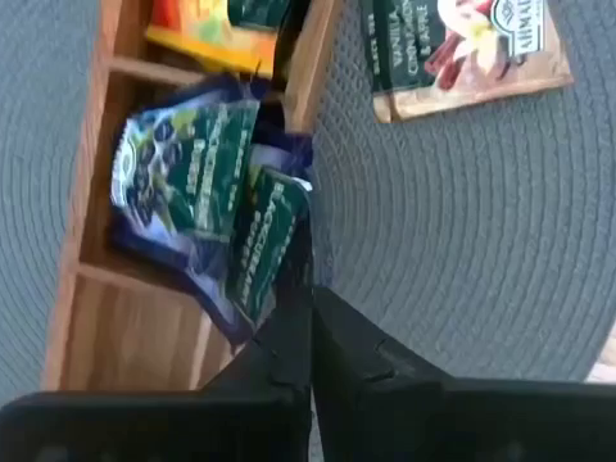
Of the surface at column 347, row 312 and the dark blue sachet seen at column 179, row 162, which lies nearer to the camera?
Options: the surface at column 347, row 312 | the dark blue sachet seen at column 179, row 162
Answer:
the surface at column 347, row 312
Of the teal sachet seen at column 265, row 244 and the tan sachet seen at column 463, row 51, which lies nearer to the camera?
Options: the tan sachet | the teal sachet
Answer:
the teal sachet
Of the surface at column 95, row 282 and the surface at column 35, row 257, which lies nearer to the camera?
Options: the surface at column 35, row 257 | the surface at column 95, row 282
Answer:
the surface at column 95, row 282
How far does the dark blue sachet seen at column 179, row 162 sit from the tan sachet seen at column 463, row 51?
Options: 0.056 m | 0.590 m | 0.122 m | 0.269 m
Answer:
0.122 m
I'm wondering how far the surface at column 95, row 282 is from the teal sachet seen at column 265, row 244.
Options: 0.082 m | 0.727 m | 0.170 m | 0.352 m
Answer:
0.082 m
